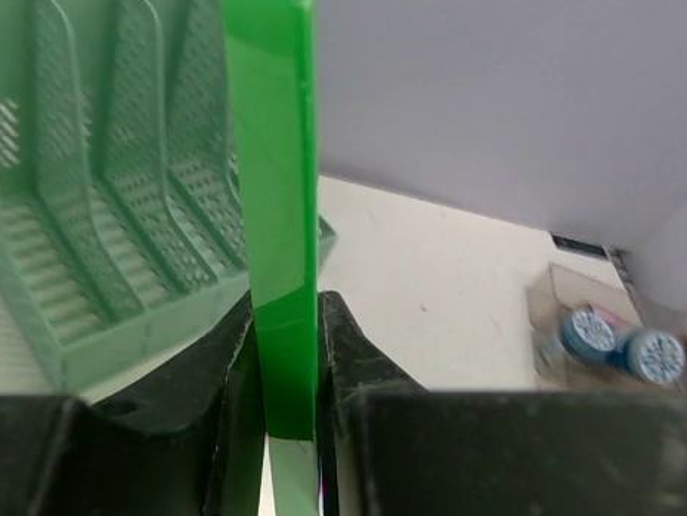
Is the point at (x=188, y=423) less than 5 in away from where the picture was taken? Return a boolean.
=> True
Let me know the depth of the point at (x=615, y=383). In inches, please. A rough figure will do.
=> 31
Tell me how far into the scene the point at (x=615, y=101) sits, measured from the camera. In inches, please. A rough figure will do.
=> 32
What's the 3D distance the point at (x=138, y=213) to the point at (x=615, y=101)? In inches, please. A rough figure will do.
=> 26
Please report the distance between the lens and the point at (x=250, y=172). In inches, please. A rough figure will do.
=> 3
Am I right that the point at (x=138, y=213) is closer to the camera than the point at (x=435, y=402), or not? Return a boolean.
=> False
